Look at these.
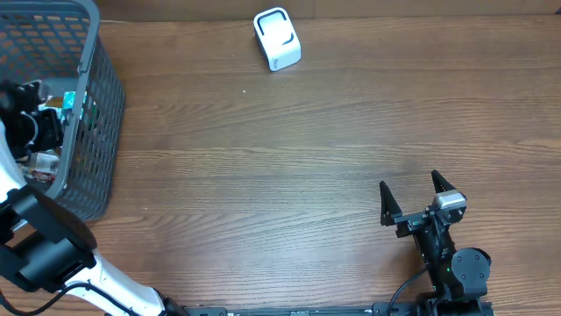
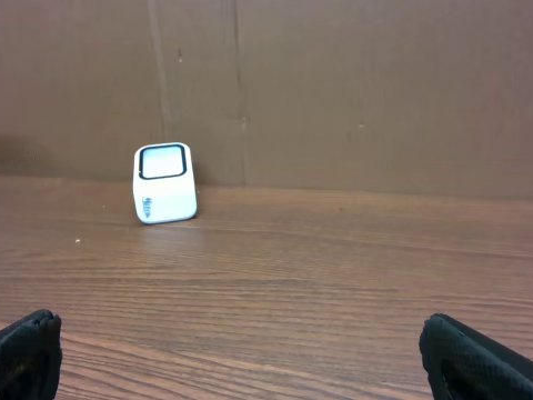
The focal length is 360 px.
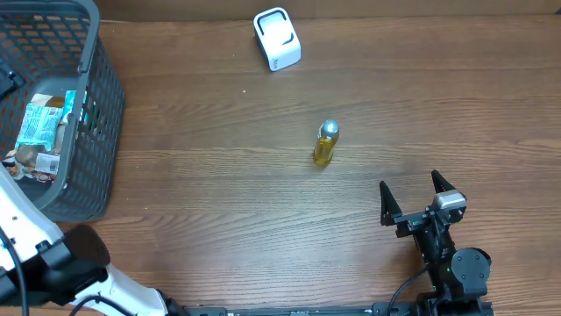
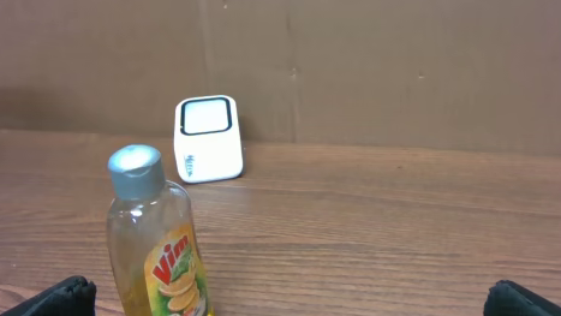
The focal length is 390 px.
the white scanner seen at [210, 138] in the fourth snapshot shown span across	90 mm.
